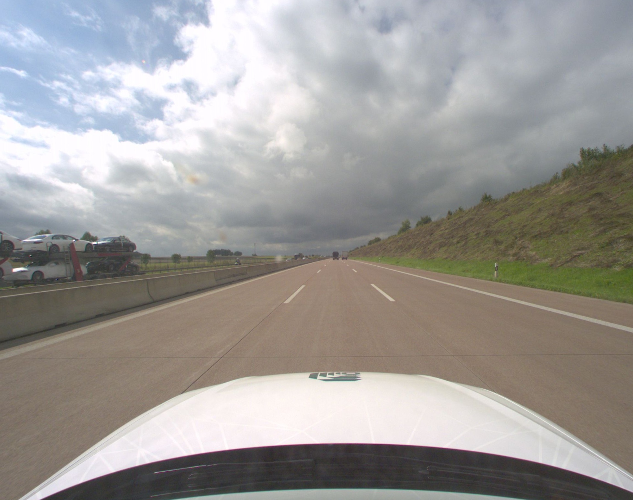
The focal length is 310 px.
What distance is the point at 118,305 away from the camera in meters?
9.29

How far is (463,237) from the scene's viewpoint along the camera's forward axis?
139ft

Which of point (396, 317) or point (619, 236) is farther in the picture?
point (619, 236)

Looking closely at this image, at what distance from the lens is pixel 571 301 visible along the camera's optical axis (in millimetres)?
9401

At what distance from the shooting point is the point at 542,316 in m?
7.22

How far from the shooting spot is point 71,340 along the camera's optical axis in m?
6.16

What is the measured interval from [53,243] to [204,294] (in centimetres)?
1578

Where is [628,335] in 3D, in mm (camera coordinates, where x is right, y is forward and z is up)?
(5713, 5464, -1538)

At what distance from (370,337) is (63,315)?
7.05 metres

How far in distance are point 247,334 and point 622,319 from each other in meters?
8.28

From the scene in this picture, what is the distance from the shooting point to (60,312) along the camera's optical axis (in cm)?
749

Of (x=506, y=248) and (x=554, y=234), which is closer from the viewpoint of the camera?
(x=554, y=234)

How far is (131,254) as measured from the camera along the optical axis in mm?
28864

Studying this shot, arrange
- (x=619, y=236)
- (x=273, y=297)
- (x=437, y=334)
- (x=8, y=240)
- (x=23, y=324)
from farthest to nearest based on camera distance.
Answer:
1. (x=8, y=240)
2. (x=619, y=236)
3. (x=273, y=297)
4. (x=23, y=324)
5. (x=437, y=334)

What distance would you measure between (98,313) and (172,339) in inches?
151

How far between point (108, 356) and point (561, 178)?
45325 millimetres

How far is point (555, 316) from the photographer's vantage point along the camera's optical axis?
7.15m

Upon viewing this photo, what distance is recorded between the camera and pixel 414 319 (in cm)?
717

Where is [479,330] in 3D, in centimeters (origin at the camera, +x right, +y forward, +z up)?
(326, 610, -158)

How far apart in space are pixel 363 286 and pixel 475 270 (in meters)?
14.4

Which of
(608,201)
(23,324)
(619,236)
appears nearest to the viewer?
(23,324)

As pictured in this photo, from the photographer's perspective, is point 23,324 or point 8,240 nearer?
point 23,324

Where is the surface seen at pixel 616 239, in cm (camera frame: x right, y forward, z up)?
(1618, 1617, 55)
